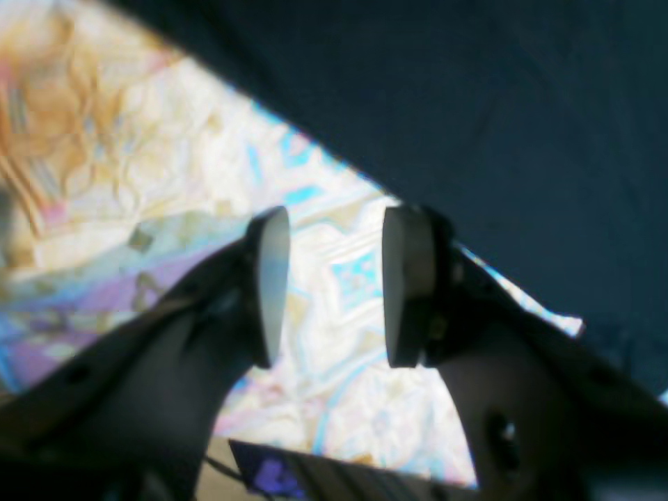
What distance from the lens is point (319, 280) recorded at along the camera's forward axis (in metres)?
0.180

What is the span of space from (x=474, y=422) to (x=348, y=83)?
0.146 m

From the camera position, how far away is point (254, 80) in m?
0.151

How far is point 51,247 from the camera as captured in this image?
127mm

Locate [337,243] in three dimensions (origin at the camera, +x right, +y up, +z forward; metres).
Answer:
(0.002, 0.003, 0.182)

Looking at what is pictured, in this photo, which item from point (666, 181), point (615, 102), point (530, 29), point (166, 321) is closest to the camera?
point (166, 321)

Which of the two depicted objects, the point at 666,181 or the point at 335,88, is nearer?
the point at 335,88

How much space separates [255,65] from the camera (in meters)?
0.150

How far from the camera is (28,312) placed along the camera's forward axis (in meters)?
0.127

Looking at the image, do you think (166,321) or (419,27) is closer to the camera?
(166,321)

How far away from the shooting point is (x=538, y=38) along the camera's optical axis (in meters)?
0.229

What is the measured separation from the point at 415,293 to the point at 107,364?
60 millimetres

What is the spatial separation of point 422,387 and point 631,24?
0.316m

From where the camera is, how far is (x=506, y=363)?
0.071 metres

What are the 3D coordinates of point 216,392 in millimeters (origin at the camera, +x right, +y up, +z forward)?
(-27, -32, 87)

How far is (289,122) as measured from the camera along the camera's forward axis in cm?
16.0

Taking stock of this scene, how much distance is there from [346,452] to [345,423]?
18 mm

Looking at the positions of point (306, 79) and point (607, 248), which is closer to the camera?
point (306, 79)

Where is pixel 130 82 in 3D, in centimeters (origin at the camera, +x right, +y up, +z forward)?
(-6.9, 5.7, 13.1)

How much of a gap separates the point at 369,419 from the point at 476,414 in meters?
0.140

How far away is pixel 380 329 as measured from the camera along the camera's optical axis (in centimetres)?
20.4

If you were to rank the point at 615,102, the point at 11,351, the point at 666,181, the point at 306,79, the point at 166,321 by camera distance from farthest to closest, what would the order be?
the point at 666,181
the point at 615,102
the point at 306,79
the point at 11,351
the point at 166,321

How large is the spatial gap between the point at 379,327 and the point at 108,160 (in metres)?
0.144
